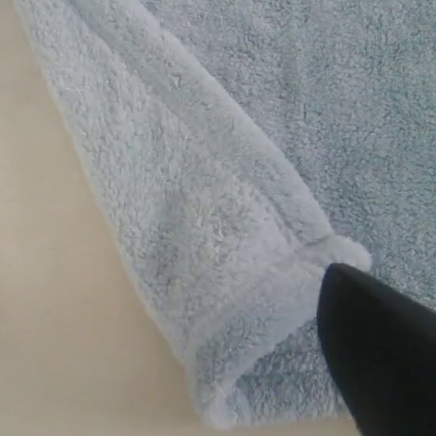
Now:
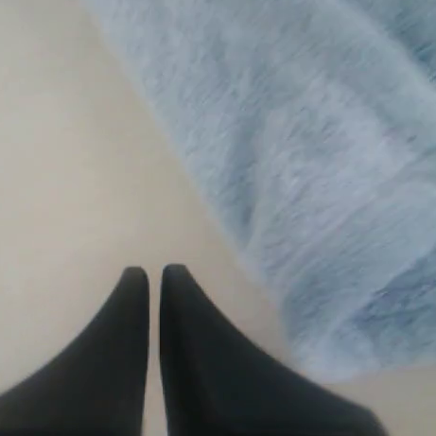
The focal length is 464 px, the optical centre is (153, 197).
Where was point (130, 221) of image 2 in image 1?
[41, 261]
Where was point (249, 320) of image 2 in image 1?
[139, 366]
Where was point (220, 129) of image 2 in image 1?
[147, 195]
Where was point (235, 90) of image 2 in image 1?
[166, 167]
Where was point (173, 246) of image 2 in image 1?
[80, 290]
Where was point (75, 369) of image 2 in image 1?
on the gripper
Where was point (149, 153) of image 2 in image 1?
[76, 202]
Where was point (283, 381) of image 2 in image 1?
on the gripper
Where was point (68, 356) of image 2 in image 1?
on the gripper
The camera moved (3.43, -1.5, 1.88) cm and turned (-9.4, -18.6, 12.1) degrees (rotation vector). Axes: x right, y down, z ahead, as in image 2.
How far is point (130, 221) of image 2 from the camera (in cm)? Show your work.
Match in image 1: (41, 261)
Lens distortion: small
Corrected for the turn = (41, 261) rotated by (9.4, 18.6, -12.1) degrees = (201, 189)
Disparity in x = 201 - 130 = 71 px
Pixels from centre = 201 - 153 = 48 px
Depth = (focal length * move right - pixels from centre * move ahead) / disparity = (464 * 3.43 - 48 * 1.88) / 71 = (1591.52 - 90.24) / 71 = 1501.28 / 71 = 21.1 cm
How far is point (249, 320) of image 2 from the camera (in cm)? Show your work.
Match in image 1: (139, 366)
Lens distortion: small
Corrected for the turn = (139, 366) rotated by (9.4, 18.6, -12.1) degrees = (319, 274)
Disparity in x = 319 - 249 = 70 px
Pixels from centre = 319 - 153 = 166 px
Depth = (focal length * move right - pixels from centre * move ahead) / disparity = (464 * 3.43 - 166 * 1.88) / 70 = (1591.52 - 312.08) / 70 = 1279.44 / 70 = 18.3 cm
